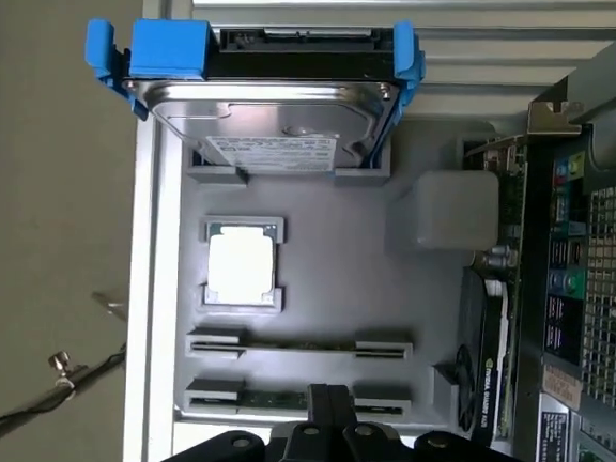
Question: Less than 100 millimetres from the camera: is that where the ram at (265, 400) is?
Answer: no

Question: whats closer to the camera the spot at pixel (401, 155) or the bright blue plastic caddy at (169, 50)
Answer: the bright blue plastic caddy at (169, 50)

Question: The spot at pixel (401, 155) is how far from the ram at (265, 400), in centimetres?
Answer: 18.9 centimetres

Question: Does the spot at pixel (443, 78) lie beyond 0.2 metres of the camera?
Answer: yes

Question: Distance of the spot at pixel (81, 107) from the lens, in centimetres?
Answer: 120.7 centimetres

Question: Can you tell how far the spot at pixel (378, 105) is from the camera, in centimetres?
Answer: 15.9 centimetres

